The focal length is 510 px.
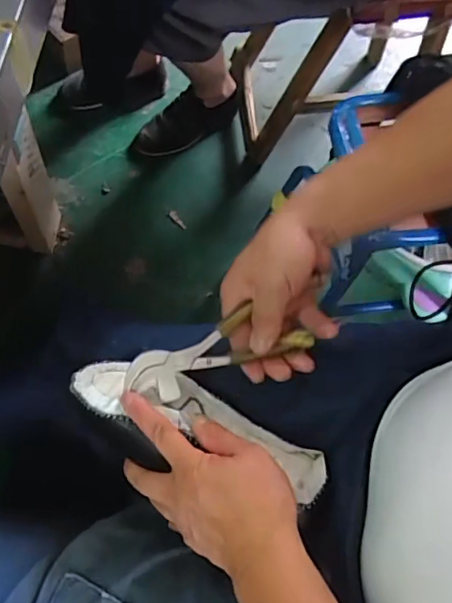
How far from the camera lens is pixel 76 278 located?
43.26 inches

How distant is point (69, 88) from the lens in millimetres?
1334

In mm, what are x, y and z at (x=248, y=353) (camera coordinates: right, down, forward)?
(13, 43, 436)

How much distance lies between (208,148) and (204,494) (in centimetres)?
104.7

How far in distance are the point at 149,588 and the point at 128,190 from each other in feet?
3.180

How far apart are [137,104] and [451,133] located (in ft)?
3.638

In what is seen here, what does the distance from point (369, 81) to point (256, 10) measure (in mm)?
742

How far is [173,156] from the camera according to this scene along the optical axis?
49.85 inches

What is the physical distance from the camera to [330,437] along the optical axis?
17.99 inches

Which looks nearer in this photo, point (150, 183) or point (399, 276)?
point (399, 276)

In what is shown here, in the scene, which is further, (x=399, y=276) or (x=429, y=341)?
(x=399, y=276)

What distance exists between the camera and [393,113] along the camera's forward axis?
0.726 m

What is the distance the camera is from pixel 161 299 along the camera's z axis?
1.128m

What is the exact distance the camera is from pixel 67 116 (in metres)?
1.301

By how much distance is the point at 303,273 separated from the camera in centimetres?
42.7

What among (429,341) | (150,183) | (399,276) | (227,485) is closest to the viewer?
(227,485)

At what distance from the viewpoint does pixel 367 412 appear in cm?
46.1

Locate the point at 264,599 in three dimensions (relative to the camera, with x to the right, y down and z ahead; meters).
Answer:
(0.019, 0.189, 0.334)

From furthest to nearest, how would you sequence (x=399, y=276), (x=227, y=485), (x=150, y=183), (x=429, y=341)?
(x=150, y=183), (x=399, y=276), (x=429, y=341), (x=227, y=485)

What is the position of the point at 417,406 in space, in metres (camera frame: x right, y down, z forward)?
(0.130, 0.075, 0.397)

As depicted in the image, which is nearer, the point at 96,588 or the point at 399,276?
the point at 96,588

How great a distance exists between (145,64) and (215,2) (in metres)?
0.452

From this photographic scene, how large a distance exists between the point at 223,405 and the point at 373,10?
0.775 metres
